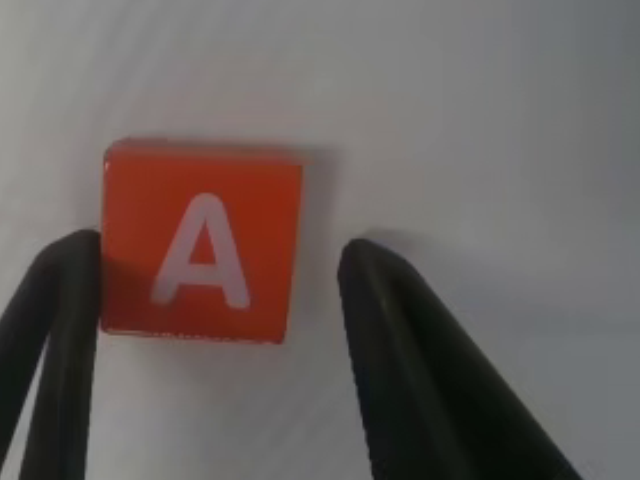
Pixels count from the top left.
I want the one farther from the camera, pixel [191, 295] or pixel [322, 306].
[1] pixel [191, 295] [2] pixel [322, 306]

2

From where the camera stands, is pixel [340, 458] or the block near [205, 237] closer?
[1] the block near [205, 237] [2] pixel [340, 458]

1

what's the real distance the block near [205, 237] to pixel [503, 465]
[1] 0.02 meters [2] 0.05 meters [3] 0.11 meters

2

Camera-to-pixel [503, 465] range?
[1] 0.10 meters [2] 0.05 meters

1

From this vantage point, how far off is pixel [267, 141]?
[1] 0.04 meters [2] 0.23 meters [3] 0.13 meters [4] 0.07 meters

3

How far is it from pixel [432, 180] over to pixel [340, 458]?
[1] 0.01 meters [2] 0.03 meters [3] 0.11 meters [4] 0.05 meters

4

Report the depth value at pixel [432, 180].
[1] 0.45 meters [2] 0.24 meters [3] 0.13 meters

3

From this vantage point, how far off is pixel [125, 207]?
[1] 0.40 meters [2] 0.11 meters [3] 0.21 meters

2

